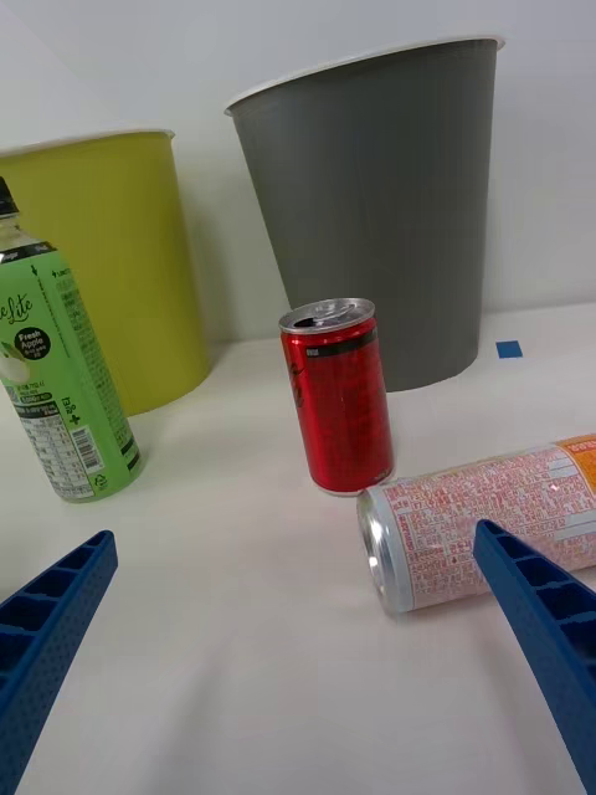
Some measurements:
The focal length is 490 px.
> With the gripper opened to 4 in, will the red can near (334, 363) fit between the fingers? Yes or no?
yes
